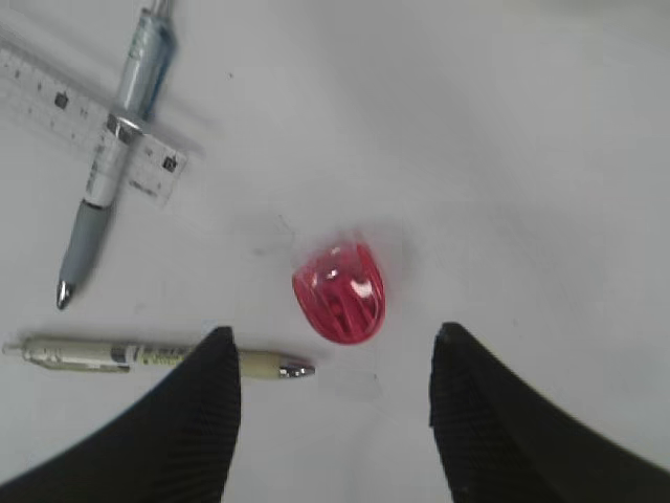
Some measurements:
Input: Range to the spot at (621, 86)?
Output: approximately 21.2 centimeters
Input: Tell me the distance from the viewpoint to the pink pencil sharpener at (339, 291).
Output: approximately 22.5 centimeters
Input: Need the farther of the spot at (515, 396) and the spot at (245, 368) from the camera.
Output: the spot at (245, 368)
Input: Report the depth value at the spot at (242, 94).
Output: approximately 22.1 centimeters
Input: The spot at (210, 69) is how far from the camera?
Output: approximately 21.9 centimeters
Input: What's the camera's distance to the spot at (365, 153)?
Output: approximately 22.4 centimeters
